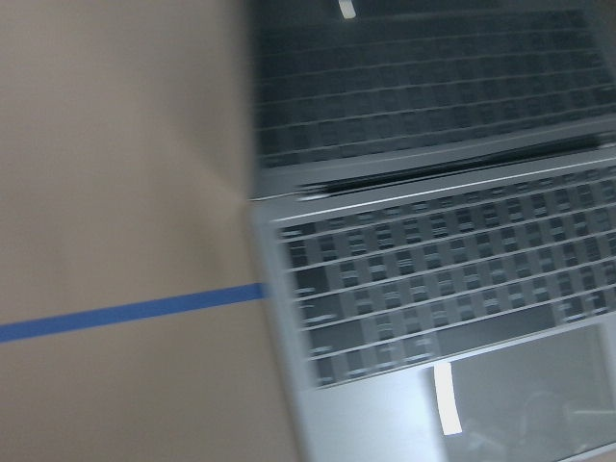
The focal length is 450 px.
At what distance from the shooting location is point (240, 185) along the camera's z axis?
0.28 meters

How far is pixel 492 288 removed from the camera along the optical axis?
0.986 feet

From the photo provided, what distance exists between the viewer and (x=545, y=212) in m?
0.31

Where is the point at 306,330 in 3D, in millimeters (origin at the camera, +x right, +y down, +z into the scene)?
(-1, 60, 276)

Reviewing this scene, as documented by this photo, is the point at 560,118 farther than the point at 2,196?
Yes

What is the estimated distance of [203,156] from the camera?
0.896ft

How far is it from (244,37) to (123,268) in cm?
16.0

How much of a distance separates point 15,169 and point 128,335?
4.53 inches

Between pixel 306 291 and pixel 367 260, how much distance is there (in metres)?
0.04

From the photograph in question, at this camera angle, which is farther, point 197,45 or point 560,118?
point 560,118

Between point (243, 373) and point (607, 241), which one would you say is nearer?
point (243, 373)

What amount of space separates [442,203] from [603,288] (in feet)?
0.44

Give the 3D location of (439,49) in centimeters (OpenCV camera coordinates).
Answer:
(8.9, -12.4, 30.2)

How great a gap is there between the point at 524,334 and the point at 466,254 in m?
0.07

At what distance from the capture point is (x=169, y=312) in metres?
0.27

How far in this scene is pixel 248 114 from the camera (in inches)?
10.97

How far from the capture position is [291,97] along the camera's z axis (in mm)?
284

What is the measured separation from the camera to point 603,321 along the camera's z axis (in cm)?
31.3

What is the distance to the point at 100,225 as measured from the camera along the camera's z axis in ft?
0.86

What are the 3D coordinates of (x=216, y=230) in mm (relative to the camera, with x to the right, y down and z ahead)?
(-56, -1, 273)
